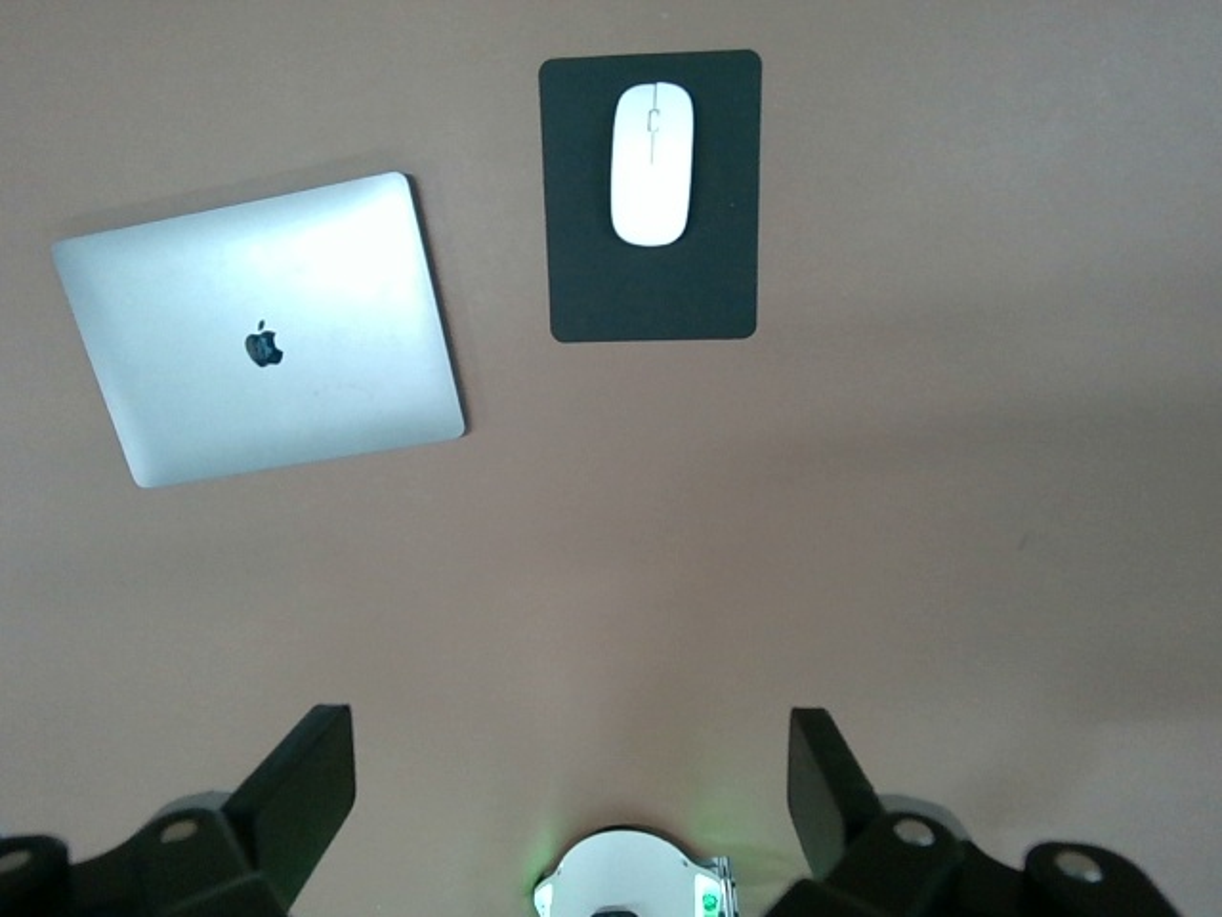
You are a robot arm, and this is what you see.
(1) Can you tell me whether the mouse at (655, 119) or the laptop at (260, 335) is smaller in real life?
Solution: The mouse
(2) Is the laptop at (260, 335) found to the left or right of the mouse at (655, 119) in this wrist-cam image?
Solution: Left
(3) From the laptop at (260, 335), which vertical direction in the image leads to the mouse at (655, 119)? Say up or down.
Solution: Up
